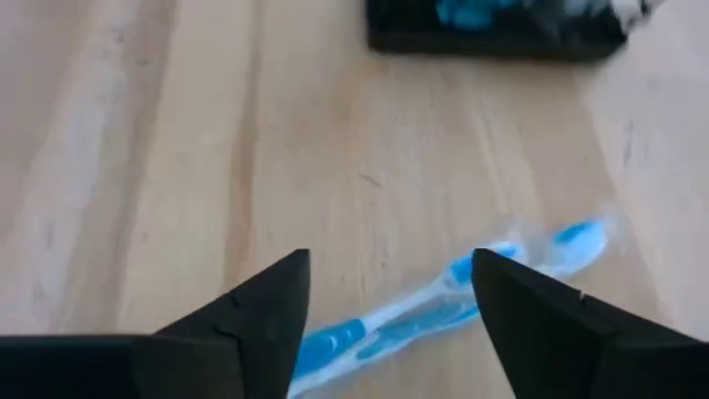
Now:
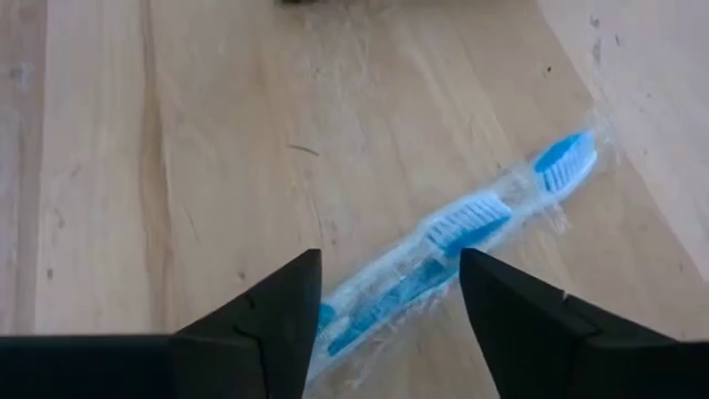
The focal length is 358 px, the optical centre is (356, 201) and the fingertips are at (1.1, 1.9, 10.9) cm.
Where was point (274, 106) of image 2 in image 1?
[351, 138]
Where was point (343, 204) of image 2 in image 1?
[397, 236]
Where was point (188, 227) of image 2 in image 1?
[265, 241]
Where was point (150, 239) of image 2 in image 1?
[230, 238]
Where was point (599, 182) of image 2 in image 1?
[607, 263]
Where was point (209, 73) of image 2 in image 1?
[301, 97]
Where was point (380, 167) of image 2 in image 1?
[432, 211]
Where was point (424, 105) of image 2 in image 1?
[476, 167]
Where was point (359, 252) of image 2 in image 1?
[403, 278]
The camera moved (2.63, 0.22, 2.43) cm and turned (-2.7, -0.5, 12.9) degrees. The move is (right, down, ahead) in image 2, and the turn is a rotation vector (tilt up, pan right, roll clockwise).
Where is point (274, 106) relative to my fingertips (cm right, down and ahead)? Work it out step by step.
Same point in image 1: (351, 138)
Lens distortion: small
Without the rotation = (351, 138) rotated by (2.7, 0.5, -12.9) degrees = (338, 123)
Parallax in x = 338 - 274 = 64 px
Pixels from centre = 338 - 356 = -18 px
Depth = (focal length * move right - pixels from centre * move ahead) / parallax = (358 * 2.63 - (-18) * 2.43) / 64 = (941.54 - (-43.74)) / 64 = 985.28 / 64 = 15.4 cm
Right of the camera = (x - centre x) * depth / focal length = (274 - 356) * 15.4 / 358 = -3.5 cm
Down from the camera = (y - centre y) * depth / focal length = (106 - 201) * 15.4 / 358 = -4.1 cm
Offset = (right, down, depth) - fingertips = (-3.5, -4.1, 15.4) - (1.1, 1.9, 10.9) = (-4.6, -6.0, 4.5) cm
Would the fingertips close on that exact spot? no
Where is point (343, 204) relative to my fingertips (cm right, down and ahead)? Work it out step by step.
Same point in image 1: (397, 236)
Lens distortion: small
Without the rotation = (397, 236) rotated by (2.7, 0.5, -12.9) degrees = (405, 209)
Parallax in x = 405 - 343 = 62 px
Pixels from centre = 405 - 356 = 49 px
Depth = (focal length * move right - pixels from centre * move ahead) / parallax = (358 * 2.63 - 49 * 2.43) / 62 = (941.54 - 119.07) / 62 = 822.47 / 62 = 13.3 cm
Right of the camera = (x - centre x) * depth / focal length = (343 - 356) * 13.3 / 358 = -0.5 cm
Down from the camera = (y - centre y) * depth / focal length = (204 - 201) * 13.3 / 358 = 0.1 cm
Offset = (right, down, depth) - fingertips = (-0.5, 0.1, 13.3) - (1.1, 1.9, 10.9) = (-1.6, -1.8, 2.4) cm
Would the fingertips close on that exact spot? no
